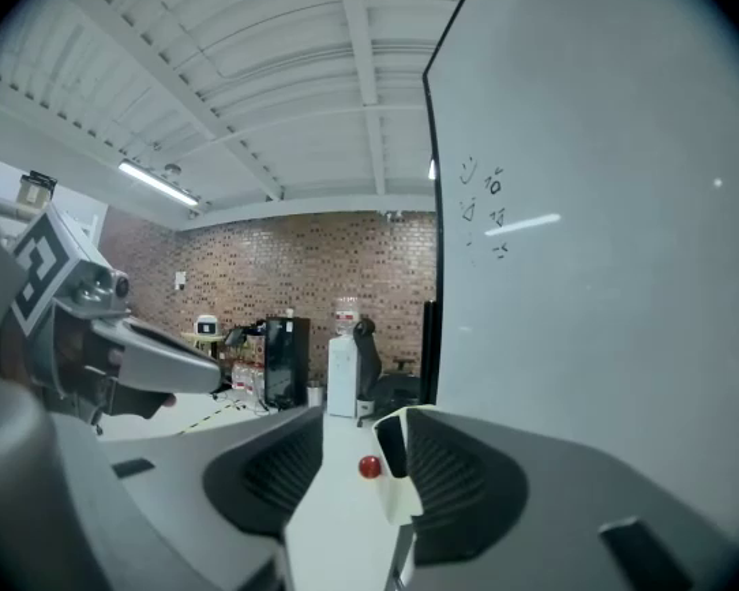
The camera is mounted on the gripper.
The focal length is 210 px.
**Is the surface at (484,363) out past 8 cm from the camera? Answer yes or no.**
yes

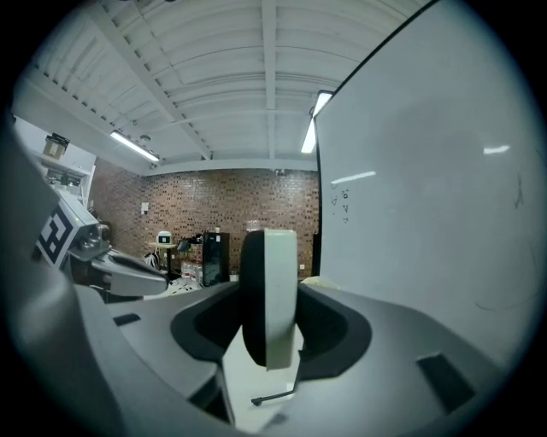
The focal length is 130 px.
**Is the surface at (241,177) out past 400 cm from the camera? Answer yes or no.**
no

